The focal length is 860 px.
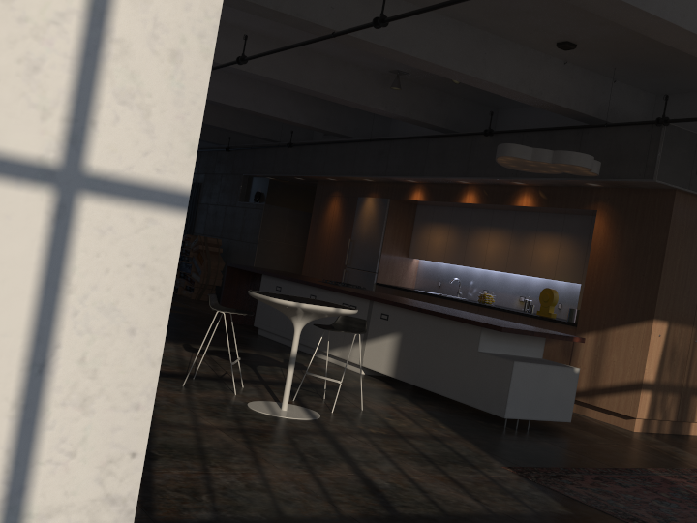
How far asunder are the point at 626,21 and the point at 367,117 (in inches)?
352

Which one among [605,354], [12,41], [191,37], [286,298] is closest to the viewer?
[12,41]

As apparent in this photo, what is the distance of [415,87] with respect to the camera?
40.0 feet

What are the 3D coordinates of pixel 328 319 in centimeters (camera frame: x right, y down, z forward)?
(-26, 75, 1114)

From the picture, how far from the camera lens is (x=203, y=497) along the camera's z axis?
14.7 feet

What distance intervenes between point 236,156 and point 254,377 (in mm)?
10429

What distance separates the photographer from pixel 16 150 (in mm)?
1326

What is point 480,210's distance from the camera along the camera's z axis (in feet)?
42.6

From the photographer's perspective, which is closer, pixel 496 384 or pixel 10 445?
pixel 10 445

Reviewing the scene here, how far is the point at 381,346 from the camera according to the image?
10.0m

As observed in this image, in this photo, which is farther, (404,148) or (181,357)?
(404,148)

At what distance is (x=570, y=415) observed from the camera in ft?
28.3

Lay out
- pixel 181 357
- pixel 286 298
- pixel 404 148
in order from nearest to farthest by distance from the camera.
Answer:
1. pixel 286 298
2. pixel 181 357
3. pixel 404 148

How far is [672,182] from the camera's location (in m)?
9.20

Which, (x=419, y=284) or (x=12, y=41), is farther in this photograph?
(x=419, y=284)

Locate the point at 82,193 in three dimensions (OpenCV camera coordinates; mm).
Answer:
(-429, -110, 1384)

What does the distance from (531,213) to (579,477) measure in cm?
605

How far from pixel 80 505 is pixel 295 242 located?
16.0 meters

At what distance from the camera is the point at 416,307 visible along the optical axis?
937 cm

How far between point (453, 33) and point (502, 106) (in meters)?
4.03

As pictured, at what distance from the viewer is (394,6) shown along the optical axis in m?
8.44

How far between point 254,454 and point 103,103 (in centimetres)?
444

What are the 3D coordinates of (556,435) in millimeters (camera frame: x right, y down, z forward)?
(2026, 1695, 8350)
